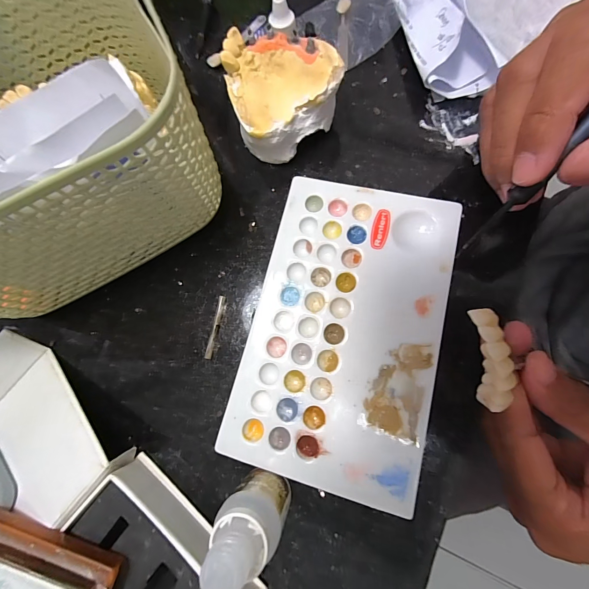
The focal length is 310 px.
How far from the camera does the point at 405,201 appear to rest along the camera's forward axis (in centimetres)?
16.9

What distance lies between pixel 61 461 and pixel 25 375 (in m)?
0.061

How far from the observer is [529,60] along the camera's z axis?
0.374ft

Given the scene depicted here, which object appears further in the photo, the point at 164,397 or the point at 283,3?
the point at 283,3

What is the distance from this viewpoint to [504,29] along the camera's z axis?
0.198 m

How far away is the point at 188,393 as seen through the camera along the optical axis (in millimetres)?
166

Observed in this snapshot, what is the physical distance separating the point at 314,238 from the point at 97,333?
0.138 metres

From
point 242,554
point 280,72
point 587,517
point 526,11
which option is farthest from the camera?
point 526,11

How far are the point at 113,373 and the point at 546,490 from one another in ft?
0.716

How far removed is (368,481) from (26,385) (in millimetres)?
189

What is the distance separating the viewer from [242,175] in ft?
0.640

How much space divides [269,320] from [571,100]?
14.4cm

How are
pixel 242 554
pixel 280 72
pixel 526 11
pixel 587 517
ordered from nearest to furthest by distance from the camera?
pixel 242 554, pixel 587 517, pixel 280 72, pixel 526 11

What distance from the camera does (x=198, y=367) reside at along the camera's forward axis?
170 mm

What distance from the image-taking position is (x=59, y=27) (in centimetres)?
15.5

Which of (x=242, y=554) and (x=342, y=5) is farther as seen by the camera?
(x=342, y=5)

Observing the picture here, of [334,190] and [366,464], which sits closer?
[366,464]

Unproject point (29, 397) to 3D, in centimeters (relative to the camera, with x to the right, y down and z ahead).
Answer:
(-14.5, 5.6, 16.8)

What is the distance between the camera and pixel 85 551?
0.417 ft

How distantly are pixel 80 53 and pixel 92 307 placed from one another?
0.461 ft

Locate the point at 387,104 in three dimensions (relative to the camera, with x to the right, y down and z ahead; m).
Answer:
(0.059, -0.121, 0.197)

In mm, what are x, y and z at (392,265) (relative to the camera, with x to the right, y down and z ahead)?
(51, -15, 161)

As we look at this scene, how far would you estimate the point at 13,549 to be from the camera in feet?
0.400
